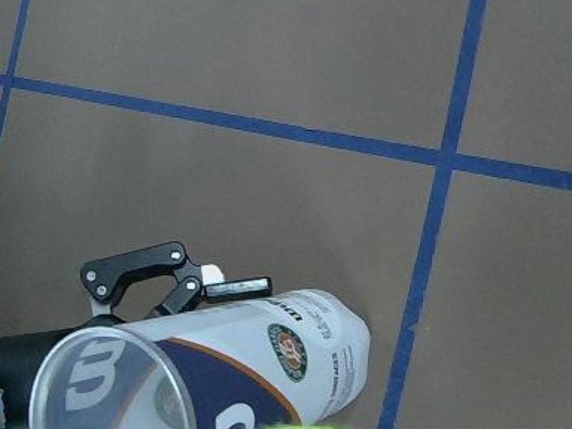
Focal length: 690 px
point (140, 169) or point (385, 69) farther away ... Point (140, 169)
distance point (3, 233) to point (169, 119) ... 197 mm
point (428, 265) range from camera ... 420 mm
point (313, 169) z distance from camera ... 459 mm
